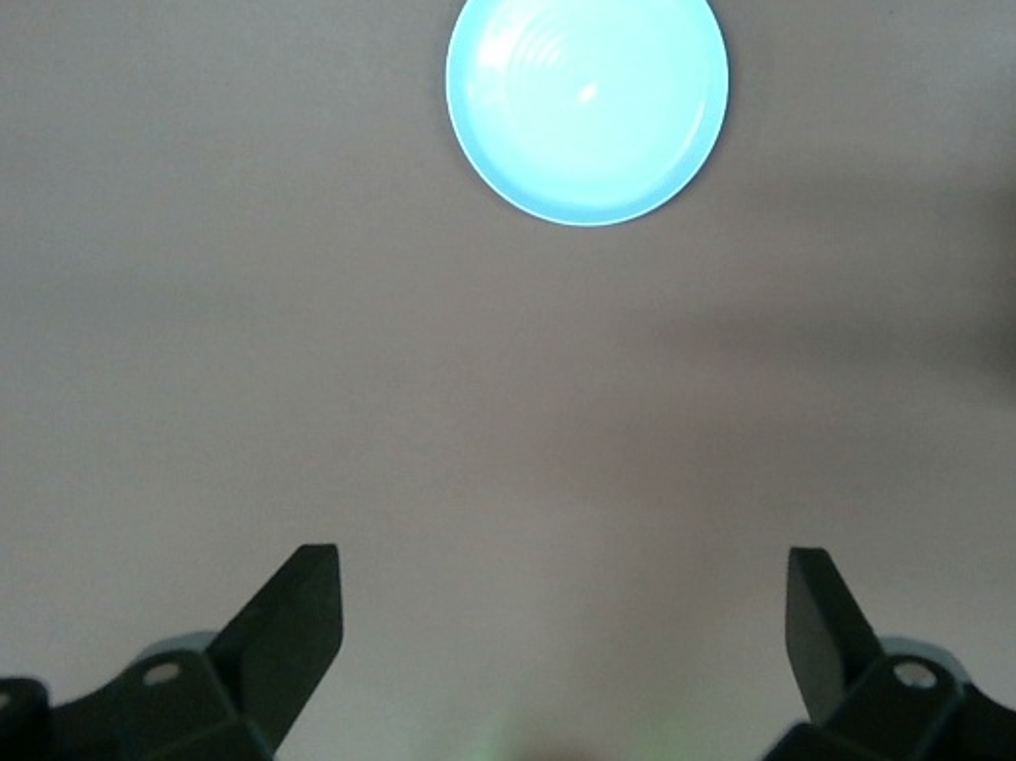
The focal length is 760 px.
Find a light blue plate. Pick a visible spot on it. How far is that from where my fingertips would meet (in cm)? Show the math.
Where the fingertips would meet: at (563, 590), depth ≈ 16.4 cm
Light blue plate: at (586, 75), depth ≈ 50.9 cm
Forward = object depth - fingertip depth = 50.9 - 16.4 = 34.5 cm
Right of the fingertips ≈ -0.6 cm
Down from the fingertips ≈ -21.6 cm
Distance = √(forward² + right² + down²) = √(34.5² + (-0.6)² + (-21.6)²) = 40.7 cm
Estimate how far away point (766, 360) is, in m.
0.563
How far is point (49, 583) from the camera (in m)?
0.635
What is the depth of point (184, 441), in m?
0.596
